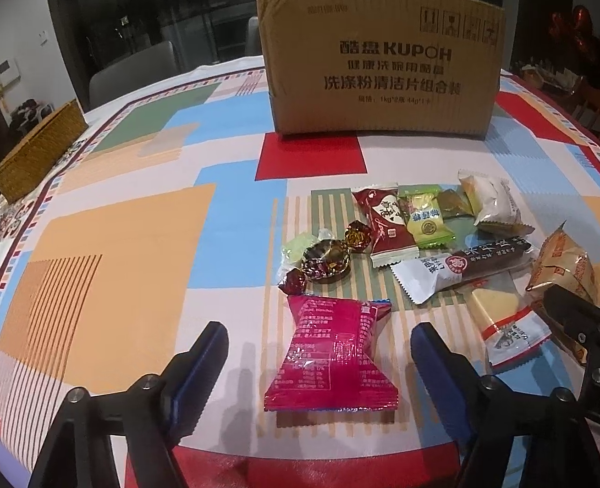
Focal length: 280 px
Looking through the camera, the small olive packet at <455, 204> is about 18 cm away.
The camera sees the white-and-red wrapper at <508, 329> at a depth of 12 cm.
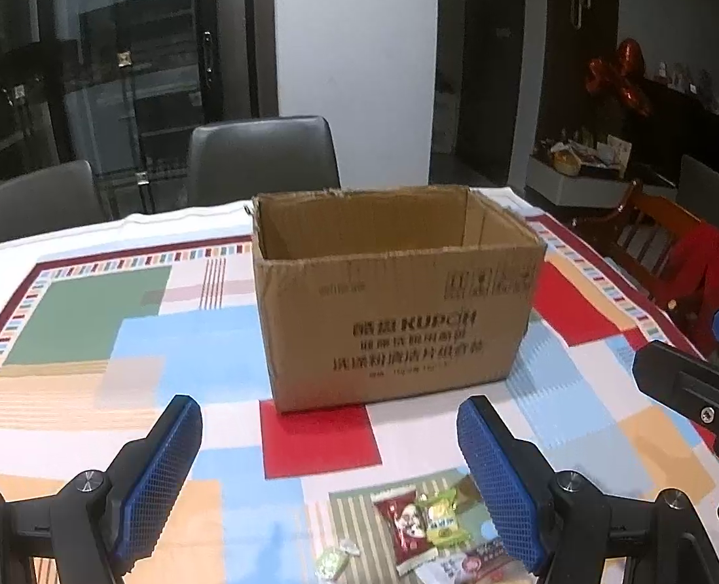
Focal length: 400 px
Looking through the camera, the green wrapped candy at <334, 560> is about 23 cm away.
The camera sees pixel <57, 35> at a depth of 98 cm.
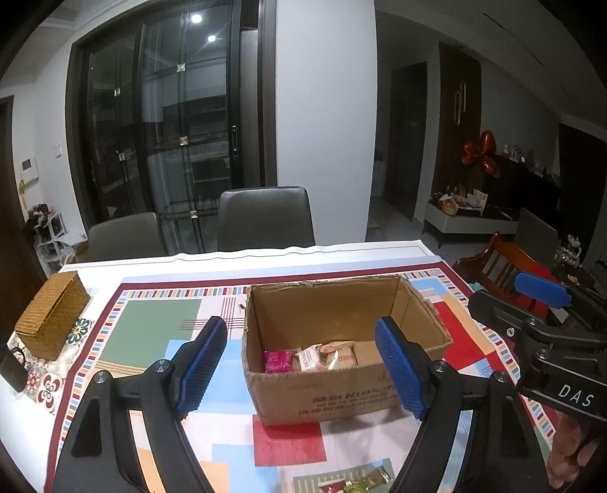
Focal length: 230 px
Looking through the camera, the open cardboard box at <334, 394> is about 22 cm away.
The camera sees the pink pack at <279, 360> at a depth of 32 cm.
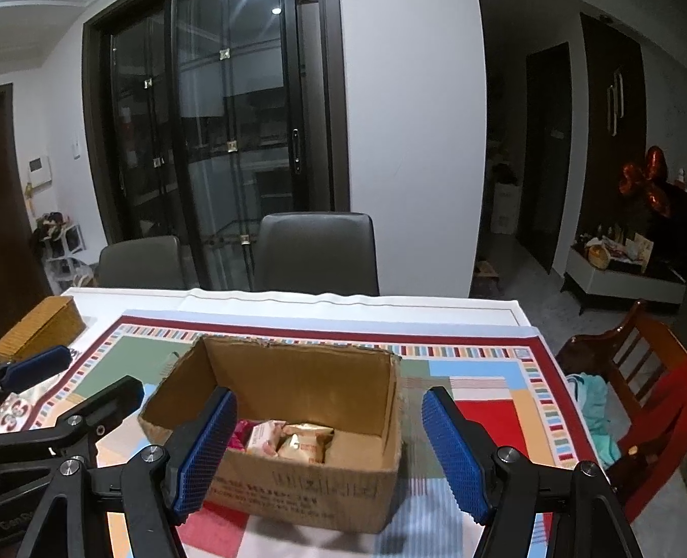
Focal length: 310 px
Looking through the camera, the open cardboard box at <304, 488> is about 21 cm away.
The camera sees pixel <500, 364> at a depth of 48 cm.
